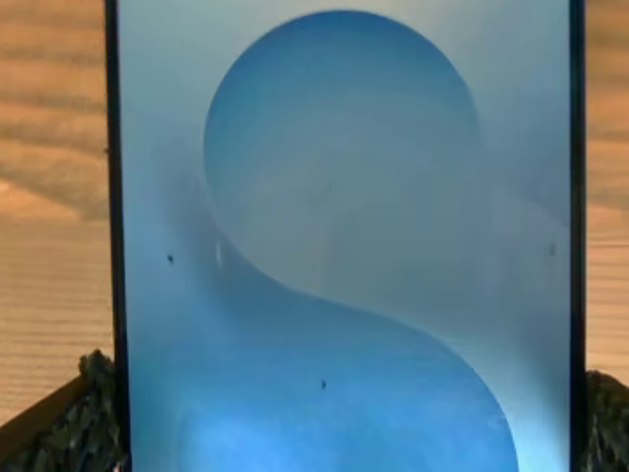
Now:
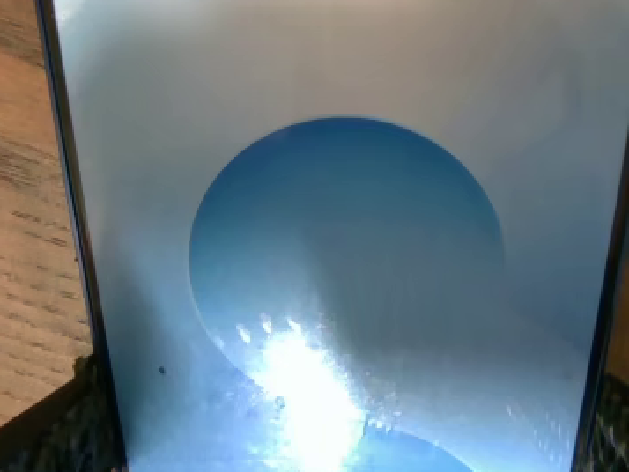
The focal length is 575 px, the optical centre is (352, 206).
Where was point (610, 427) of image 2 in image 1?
on the gripper
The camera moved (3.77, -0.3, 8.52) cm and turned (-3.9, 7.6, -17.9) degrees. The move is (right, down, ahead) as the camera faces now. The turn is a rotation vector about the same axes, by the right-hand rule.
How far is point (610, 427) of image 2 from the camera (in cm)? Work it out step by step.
Match in image 1: it moves with the camera, so can't triangulate
Estimated depth ≈ 8.2 cm
